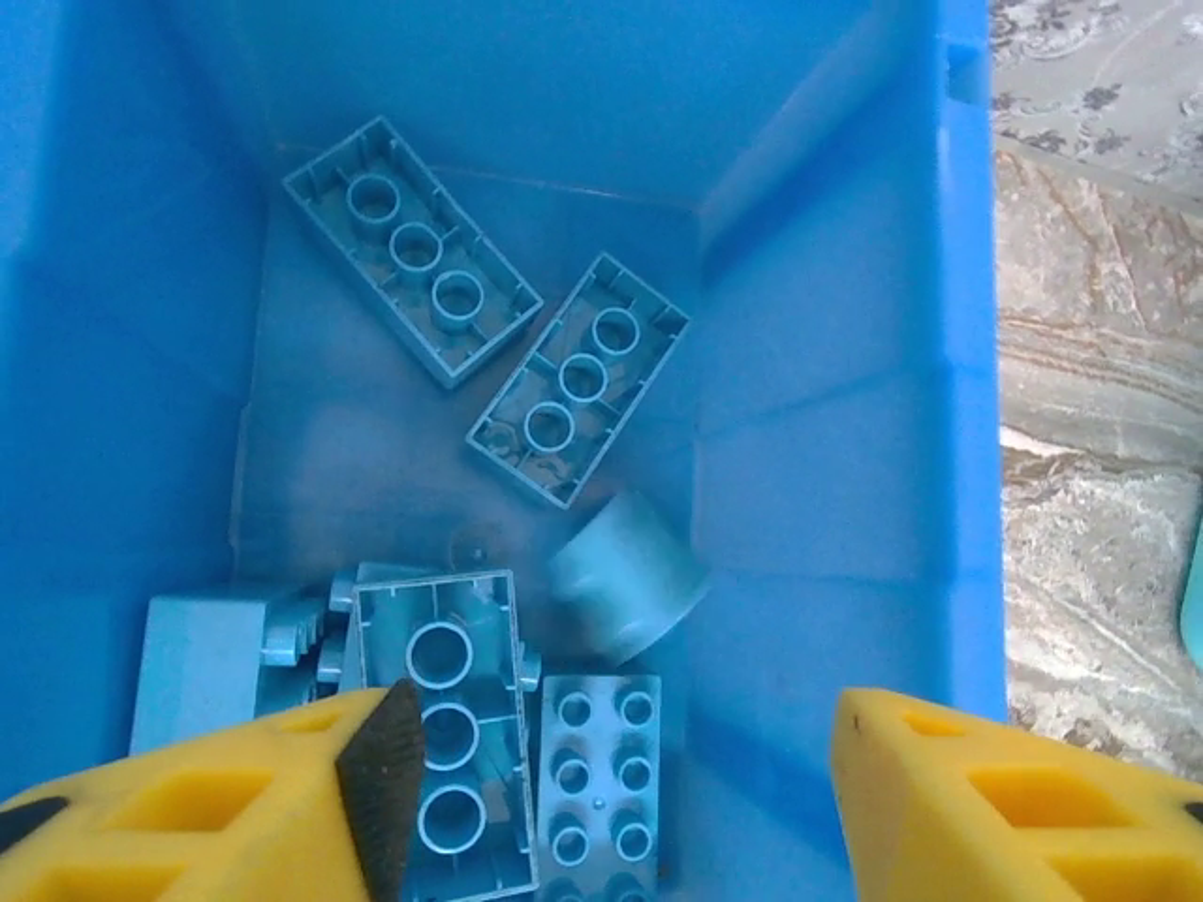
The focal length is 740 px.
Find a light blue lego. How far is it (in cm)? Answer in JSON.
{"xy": [433, 277], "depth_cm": 19.4}
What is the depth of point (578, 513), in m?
0.212
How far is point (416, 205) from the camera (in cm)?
19.6
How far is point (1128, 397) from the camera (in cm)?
27.4
